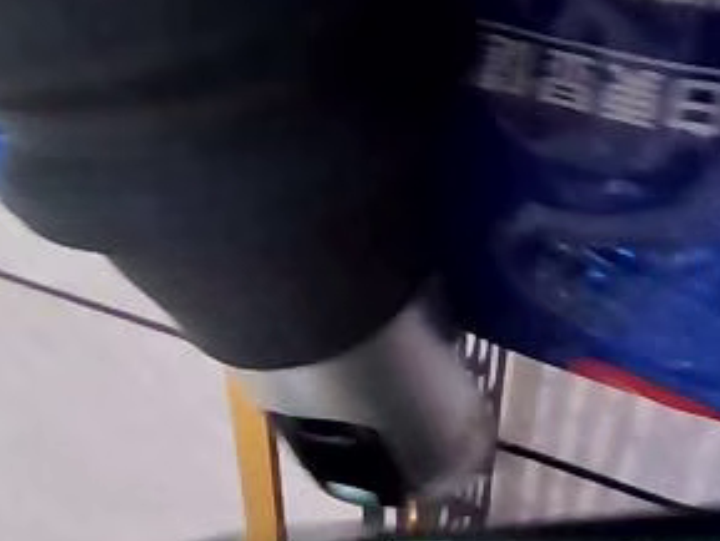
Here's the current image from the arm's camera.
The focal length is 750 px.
Prompt: What's the depth of the spot at pixel (447,342) in this frame?
1. 126 millimeters
2. 79 millimeters
Response: 2

Prompt: 190 millimeters: is the spot at pixel (310,454) farther than that from the camera?
1. Yes
2. No
Response: 2

Prompt: Between the spot at pixel (270,362) and the spot at pixel (422,297), what's the distance? A rough figure will do.
Response: 16 millimeters

Prompt: I'd like the distance from the camera to the spot at pixel (61,193).
1. 31 millimeters
2. 59 millimeters
Response: 2

Prompt: What's the distance to the spot at pixel (404,370) from the camera position?
1. 75 millimeters
2. 44 millimeters
Response: 1

